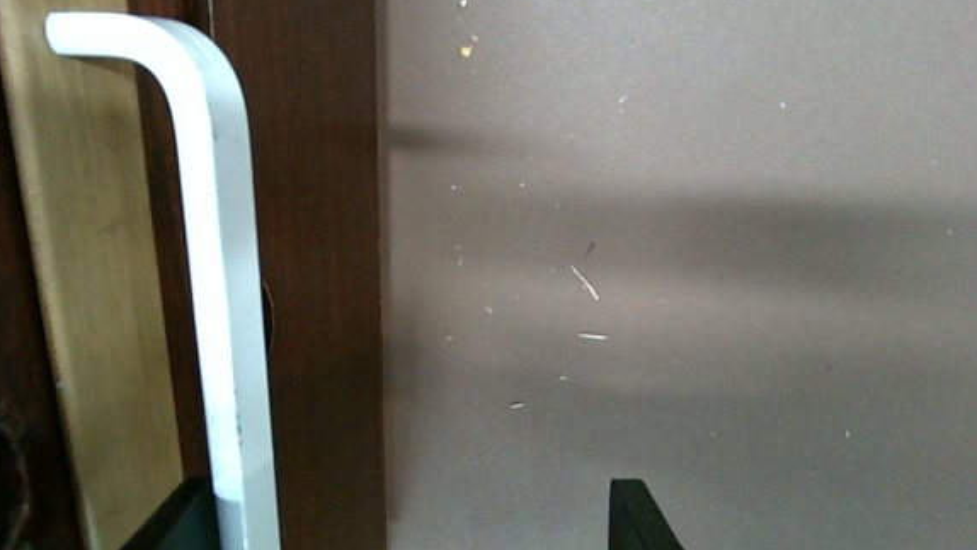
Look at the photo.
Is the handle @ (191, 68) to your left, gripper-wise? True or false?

True.

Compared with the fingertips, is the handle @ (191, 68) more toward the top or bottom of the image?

Top.

